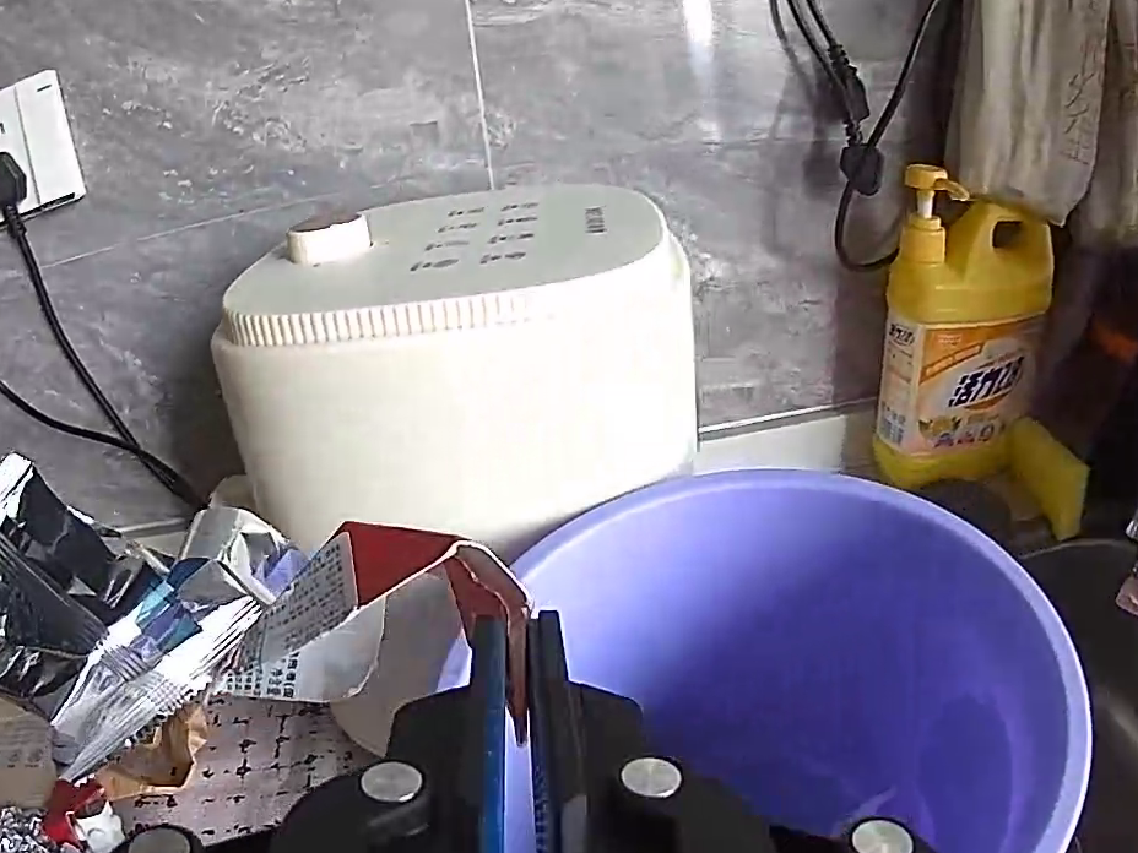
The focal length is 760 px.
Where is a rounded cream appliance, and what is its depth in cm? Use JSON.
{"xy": [482, 365], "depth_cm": 25.2}
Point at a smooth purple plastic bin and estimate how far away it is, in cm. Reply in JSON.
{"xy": [823, 641], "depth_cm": 27.8}
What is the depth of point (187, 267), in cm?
44.8
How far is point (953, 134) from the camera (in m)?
0.43
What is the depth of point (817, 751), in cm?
30.0
